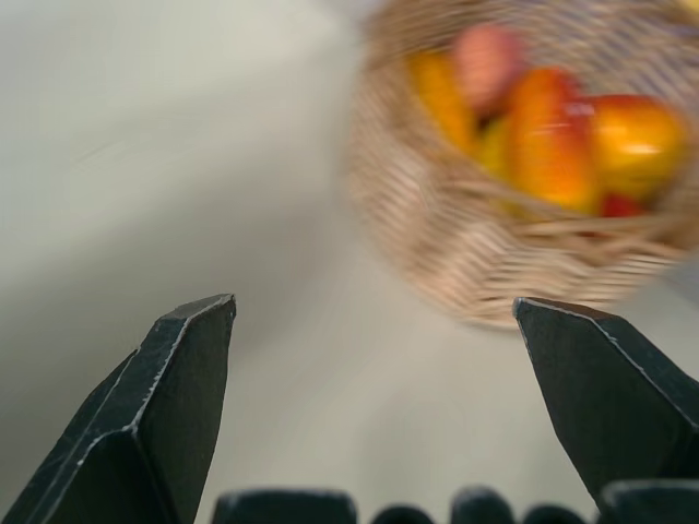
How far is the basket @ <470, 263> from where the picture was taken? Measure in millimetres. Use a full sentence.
Looking through the camera, the basket @ <470, 263> is about 216 mm away.
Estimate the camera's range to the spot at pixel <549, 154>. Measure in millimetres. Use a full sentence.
Measured from the camera, the spot at pixel <549, 154> is 231 mm away.
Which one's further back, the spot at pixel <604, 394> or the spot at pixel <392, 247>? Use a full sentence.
Of the pair the spot at pixel <604, 394> and the spot at pixel <392, 247>, the one farther out is the spot at pixel <392, 247>.
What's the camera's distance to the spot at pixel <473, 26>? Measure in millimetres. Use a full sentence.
The picture puts the spot at pixel <473, 26> at a depth of 284 mm.
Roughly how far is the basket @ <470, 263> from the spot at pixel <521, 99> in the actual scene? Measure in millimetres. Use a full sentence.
A string stretched from the basket @ <470, 263> to the spot at pixel <521, 99> would measure 112 mm.
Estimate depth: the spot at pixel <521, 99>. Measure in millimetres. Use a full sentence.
The spot at pixel <521, 99> lies at roughly 254 mm from the camera.
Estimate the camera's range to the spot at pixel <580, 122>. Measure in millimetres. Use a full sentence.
The z-distance from the camera to the spot at pixel <580, 122> is 239 mm.
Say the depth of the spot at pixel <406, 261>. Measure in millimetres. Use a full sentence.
The distance between the lens and the spot at pixel <406, 261> is 254 mm.
